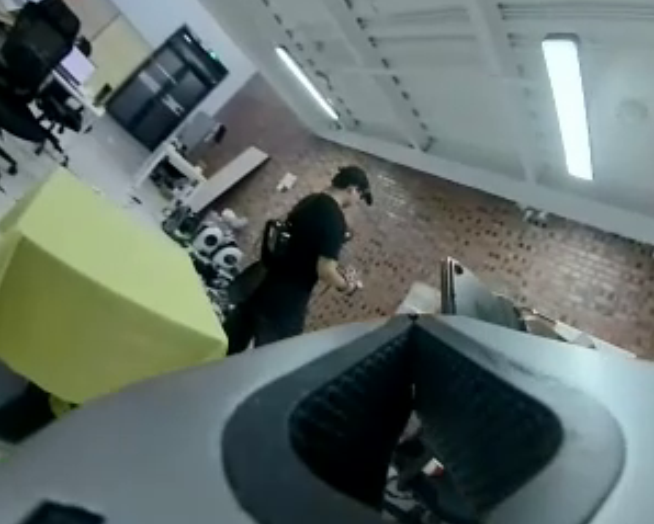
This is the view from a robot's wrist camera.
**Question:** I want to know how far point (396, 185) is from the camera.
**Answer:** 12.6 ft.

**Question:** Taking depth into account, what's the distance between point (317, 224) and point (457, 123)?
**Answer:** 7.2 ft.

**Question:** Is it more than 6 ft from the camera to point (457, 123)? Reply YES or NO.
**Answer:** YES.

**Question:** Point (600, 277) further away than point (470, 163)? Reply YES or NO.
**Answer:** NO.

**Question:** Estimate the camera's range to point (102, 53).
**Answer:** 15.7 ft.

